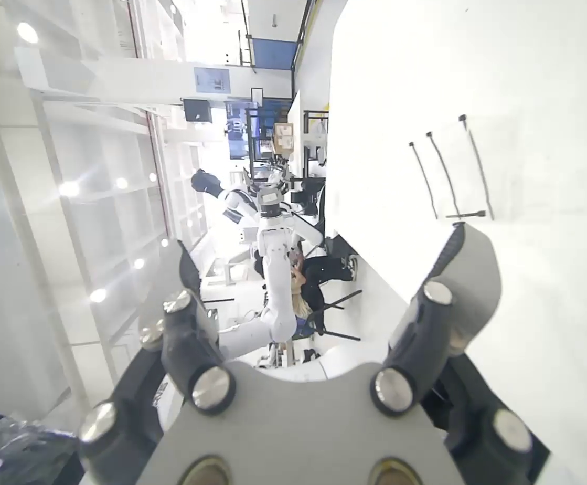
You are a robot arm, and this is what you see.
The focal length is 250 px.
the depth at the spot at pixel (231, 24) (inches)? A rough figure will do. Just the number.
184
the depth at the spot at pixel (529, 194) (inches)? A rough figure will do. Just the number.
7
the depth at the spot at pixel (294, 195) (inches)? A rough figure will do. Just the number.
128
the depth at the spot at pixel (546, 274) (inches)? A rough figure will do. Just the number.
7
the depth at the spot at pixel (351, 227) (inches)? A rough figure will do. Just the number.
24
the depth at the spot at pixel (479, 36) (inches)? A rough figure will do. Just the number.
8
